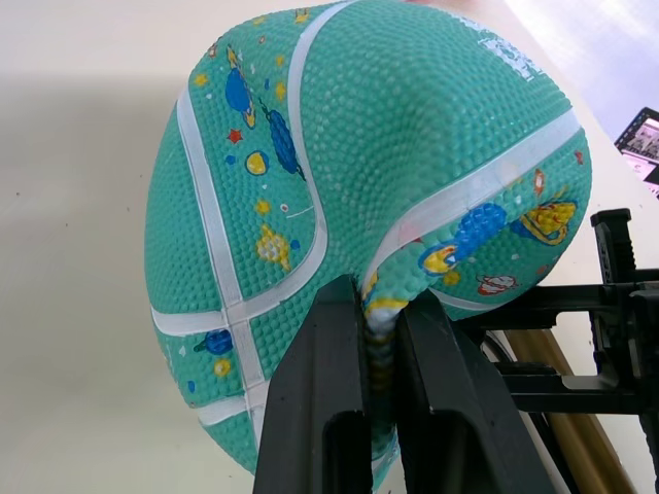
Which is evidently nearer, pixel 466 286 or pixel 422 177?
pixel 422 177

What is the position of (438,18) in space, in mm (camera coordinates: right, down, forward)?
(25, -53, 93)

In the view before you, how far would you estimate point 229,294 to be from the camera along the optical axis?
0.368 ft

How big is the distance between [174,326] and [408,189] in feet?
0.261

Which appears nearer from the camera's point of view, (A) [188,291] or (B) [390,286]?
(B) [390,286]

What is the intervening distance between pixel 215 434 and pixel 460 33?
0.399 ft

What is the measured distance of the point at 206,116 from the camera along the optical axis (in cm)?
12.3

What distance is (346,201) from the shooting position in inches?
3.73

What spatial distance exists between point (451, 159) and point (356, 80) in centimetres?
3.0

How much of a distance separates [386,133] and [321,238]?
33 millimetres

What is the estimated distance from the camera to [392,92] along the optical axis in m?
0.083

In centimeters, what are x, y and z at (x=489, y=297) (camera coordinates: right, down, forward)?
(4.5, 1.5, 11.3)

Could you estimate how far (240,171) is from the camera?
0.391 ft

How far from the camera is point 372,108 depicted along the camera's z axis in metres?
0.086

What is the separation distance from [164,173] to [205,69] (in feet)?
0.116

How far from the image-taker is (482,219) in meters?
0.069

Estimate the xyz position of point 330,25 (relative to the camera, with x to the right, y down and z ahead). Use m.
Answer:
(0.000, -0.054, 0.097)

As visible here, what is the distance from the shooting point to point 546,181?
0.254 feet

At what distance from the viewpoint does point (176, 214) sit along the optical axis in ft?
0.400

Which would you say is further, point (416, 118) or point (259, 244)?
point (259, 244)

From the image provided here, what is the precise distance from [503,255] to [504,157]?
0.133 ft
